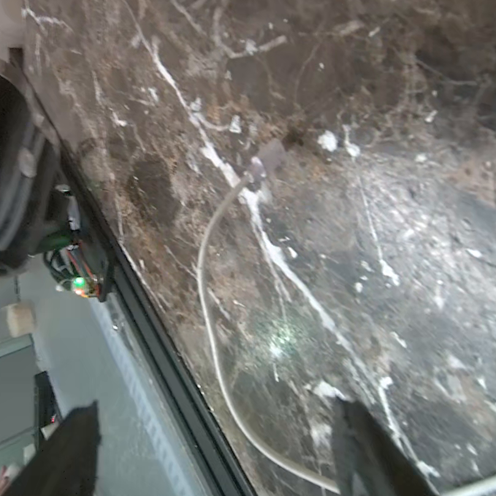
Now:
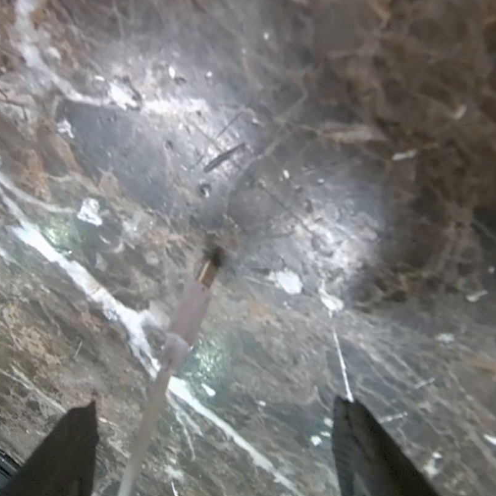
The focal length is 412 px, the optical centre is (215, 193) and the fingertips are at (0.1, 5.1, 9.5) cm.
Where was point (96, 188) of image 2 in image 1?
[239, 108]
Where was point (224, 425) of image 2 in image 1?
[303, 287]
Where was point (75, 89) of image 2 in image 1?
[233, 51]
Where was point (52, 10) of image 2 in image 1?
[226, 14]
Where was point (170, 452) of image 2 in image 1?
[272, 326]
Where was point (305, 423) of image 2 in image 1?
[350, 270]
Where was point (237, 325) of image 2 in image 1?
[305, 186]
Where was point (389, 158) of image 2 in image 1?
[367, 36]
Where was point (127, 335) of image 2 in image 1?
[249, 215]
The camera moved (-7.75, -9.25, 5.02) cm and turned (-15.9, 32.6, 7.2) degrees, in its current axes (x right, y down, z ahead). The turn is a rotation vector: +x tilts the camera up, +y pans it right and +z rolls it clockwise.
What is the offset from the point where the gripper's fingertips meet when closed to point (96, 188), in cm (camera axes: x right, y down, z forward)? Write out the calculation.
In image 1: (239, 108)
Lens distortion: small
With the camera's turn undone = (239, 108) rotated by (15.9, -32.6, -7.2) degrees = (-54, -37)
Shift in y = -37 - 188 = -225 px
Pixels from centre = -37 - 193 = -230 px
Depth = (focal length * move down - pixels from centre * move ahead) / shift = (412 * (-9.25) - (-230) * 5.02) / (-225) = (-3811 - (-1154.6)) / (-225) = -2656.4 / (-225) = 11.8 cm
Right of the camera = (x - centre x) * depth / focal length = (96 - 215) * 11.8 / 412 = -3.4 cm
Down from the camera = (y - centre y) * depth / focal length = (188 - 193) * 11.8 / 412 = -0.1 cm
Offset = (right, down, depth) - fingertips = (-3.4, -0.1, 11.8) - (0.1, 5.1, 9.5) = (-3.5, -5.2, 2.3) cm
Between the fingers? no
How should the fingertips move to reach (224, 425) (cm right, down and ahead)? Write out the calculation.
In image 1: (303, 287)
Lens distortion: small
With the camera's turn undone = (303, 287) rotated by (15.9, -32.6, -7.2) degrees = (64, 173)
Shift in y = 173 - 425 = -252 px
Pixels from centre = 173 - 193 = -20 px
Depth = (focal length * move down - pixels from centre * move ahead) / shift = (412 * (-9.25) - (-20) * 5.02) / (-252) = (-3811 - (-100.4)) / (-252) = -3710.6 / (-252) = 14.7 cm
Right of the camera: about 0.3 cm
Down from the camera: about 7.7 cm
Offset = (right, down, depth) - fingertips = (0.3, 7.7, 14.7) - (0.1, 5.1, 9.5) = (0.2, 2.6, 5.2) cm
Between the fingers? no
